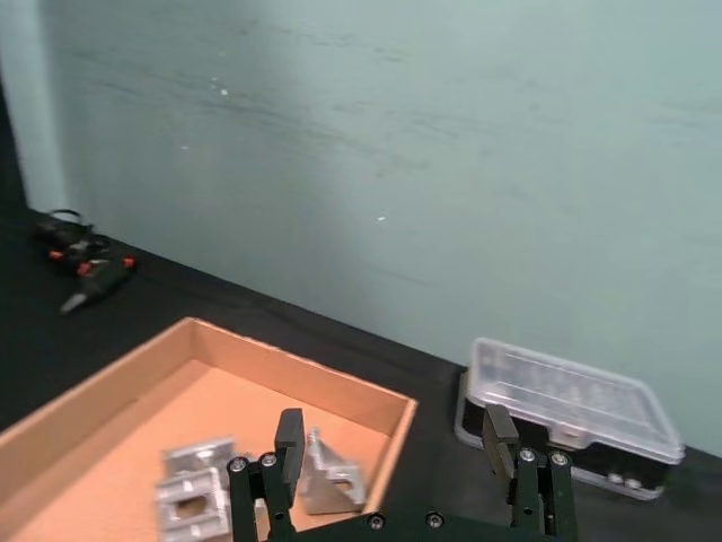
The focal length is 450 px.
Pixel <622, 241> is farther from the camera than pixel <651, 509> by 0.269 m.
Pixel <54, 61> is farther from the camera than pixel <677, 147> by 0.331 m.
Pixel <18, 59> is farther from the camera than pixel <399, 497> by 0.534 m.
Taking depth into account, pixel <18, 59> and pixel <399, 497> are 1.020 m apart.
